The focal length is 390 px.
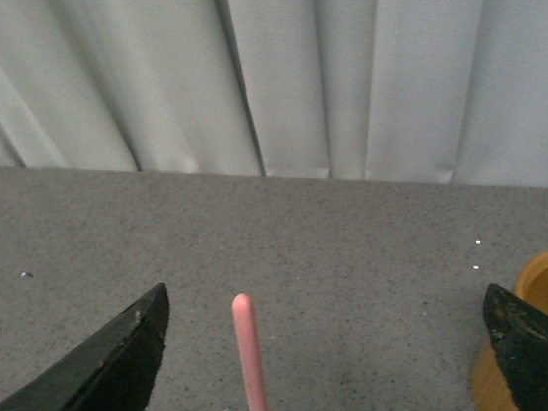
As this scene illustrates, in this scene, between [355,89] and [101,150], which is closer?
[355,89]

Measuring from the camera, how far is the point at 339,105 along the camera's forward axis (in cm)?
42.8

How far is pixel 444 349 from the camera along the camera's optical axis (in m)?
0.32

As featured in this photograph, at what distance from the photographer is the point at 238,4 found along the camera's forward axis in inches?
13.09

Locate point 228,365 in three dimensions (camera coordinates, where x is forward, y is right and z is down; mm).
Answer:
(340, -39, 139)

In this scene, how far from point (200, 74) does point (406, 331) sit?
32.3cm

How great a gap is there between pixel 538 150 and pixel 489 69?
0.356ft

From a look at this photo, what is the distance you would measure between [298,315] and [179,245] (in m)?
0.17

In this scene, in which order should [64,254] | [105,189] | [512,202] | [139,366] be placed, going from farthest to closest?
[105,189]
[64,254]
[512,202]
[139,366]

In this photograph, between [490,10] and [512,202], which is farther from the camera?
[512,202]

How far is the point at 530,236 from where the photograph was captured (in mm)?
380

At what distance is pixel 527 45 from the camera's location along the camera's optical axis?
0.34 m

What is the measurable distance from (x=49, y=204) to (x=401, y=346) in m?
0.48

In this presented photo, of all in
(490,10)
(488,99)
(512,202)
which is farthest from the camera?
(512,202)

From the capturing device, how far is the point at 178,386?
0.33 metres

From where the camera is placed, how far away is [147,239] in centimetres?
46.3

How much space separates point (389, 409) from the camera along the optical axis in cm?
29.3

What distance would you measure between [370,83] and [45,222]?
1.435 ft

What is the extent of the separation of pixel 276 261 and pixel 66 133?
1.139ft

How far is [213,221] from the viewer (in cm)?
46.6

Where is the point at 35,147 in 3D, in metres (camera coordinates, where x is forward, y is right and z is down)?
(0.579, -0.348, -0.084)

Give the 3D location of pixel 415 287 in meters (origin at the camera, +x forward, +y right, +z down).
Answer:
(0.362, 0.133, 0.077)

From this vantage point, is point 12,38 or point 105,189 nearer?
point 12,38
